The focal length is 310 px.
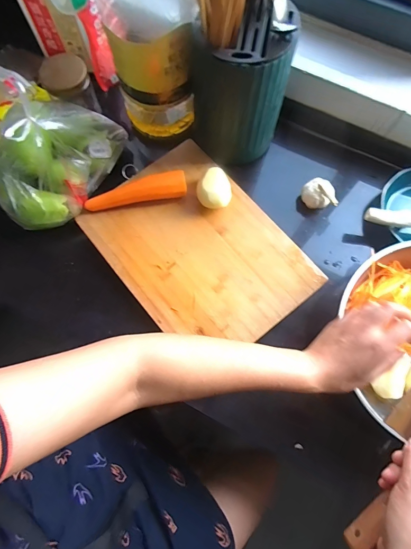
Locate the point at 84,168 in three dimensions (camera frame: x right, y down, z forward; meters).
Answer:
(-0.198, -0.173, 0.516)

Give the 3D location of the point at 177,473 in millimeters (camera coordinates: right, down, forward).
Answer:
(-49, 353, 541)

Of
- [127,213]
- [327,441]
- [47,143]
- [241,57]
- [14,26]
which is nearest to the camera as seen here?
[241,57]

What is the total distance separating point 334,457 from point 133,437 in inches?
17.62

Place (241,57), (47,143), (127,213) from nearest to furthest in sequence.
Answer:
(241,57) < (47,143) < (127,213)

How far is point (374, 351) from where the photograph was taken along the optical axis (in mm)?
352

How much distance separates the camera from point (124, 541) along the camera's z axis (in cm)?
39.3

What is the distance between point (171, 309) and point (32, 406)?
12.80 inches

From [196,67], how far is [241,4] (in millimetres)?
107

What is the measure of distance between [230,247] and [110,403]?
35.9cm

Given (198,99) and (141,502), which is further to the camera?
(198,99)

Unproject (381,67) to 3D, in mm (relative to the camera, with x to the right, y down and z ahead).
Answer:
(309, -363, 581)

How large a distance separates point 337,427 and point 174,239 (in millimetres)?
549

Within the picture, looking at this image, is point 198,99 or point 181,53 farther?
point 198,99

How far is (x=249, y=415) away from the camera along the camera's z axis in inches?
30.51

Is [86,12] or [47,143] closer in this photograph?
[47,143]

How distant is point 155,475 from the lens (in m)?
0.525

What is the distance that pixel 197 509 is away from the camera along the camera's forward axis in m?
0.511

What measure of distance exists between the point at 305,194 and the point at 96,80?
0.468 m

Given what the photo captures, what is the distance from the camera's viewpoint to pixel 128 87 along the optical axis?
548 millimetres

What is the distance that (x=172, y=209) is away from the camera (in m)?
0.569

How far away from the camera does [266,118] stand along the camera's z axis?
53.2cm

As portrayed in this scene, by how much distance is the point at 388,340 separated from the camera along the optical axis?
0.352m
